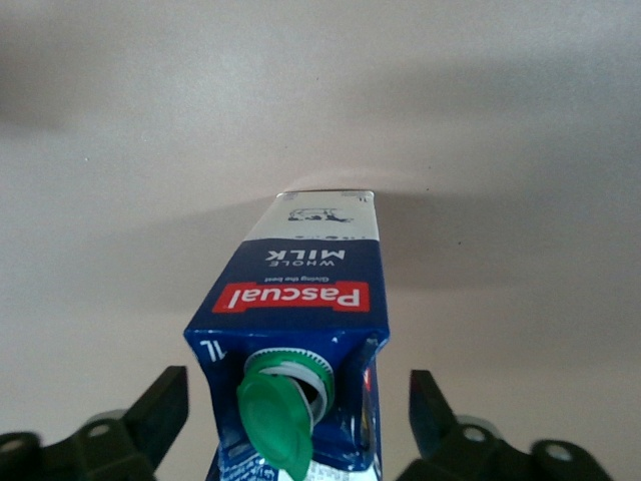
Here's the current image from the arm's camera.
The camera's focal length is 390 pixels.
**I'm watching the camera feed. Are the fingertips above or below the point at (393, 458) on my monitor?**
above

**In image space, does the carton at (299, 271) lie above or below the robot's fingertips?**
above

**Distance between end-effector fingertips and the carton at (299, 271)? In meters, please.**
0.051 m

